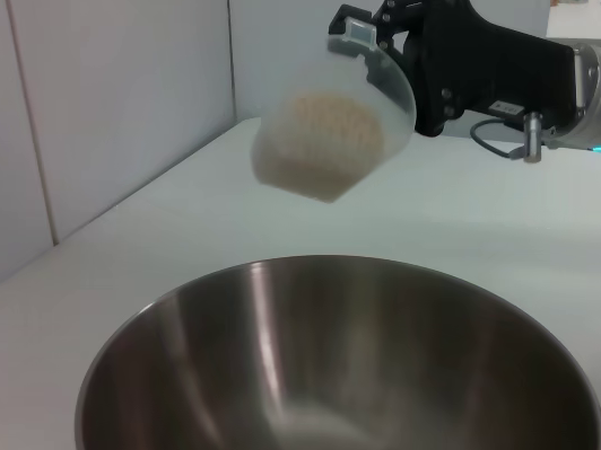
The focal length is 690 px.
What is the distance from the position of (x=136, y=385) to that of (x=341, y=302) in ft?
0.434

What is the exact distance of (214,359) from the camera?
38.4 centimetres

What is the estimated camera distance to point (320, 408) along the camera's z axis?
0.403 meters

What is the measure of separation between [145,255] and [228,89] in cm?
37.3

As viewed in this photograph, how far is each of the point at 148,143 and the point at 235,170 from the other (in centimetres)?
9.7

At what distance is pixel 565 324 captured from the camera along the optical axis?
0.486m

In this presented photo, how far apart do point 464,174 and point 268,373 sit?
408 millimetres

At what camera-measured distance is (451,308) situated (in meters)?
0.382

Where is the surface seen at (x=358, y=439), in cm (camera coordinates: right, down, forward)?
(3.2, 12.0, 38.4)

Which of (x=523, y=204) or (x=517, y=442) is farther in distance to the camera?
(x=523, y=204)

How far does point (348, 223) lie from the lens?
2.080 feet

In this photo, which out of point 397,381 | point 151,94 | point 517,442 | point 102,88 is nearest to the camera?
point 517,442

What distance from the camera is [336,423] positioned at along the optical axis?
1.297ft

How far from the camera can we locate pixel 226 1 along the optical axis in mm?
854

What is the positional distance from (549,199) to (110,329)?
43.1 cm

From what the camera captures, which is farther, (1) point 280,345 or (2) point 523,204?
(2) point 523,204

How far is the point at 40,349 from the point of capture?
0.470 metres

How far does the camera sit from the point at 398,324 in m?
0.400

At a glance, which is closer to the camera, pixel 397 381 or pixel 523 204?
pixel 397 381

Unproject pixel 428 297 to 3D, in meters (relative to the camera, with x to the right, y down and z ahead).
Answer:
(0.073, 0.041, 0.391)

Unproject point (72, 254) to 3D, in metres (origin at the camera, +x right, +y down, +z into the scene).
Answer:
(-0.195, 0.025, 0.590)

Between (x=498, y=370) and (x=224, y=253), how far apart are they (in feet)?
0.956

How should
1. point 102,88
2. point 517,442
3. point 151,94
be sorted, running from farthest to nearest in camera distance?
point 151,94 > point 102,88 > point 517,442
